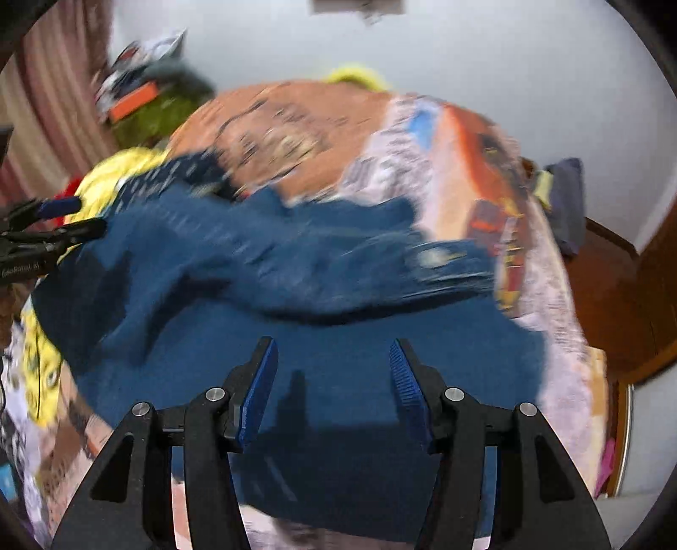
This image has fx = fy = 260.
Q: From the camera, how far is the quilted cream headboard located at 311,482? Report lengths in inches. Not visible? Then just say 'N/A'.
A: N/A
Q: What distance separates the bed located at 305,127 from the camera? Report lengths in inches. Not visible? Then just say 'N/A'.
A: 17.7 inches
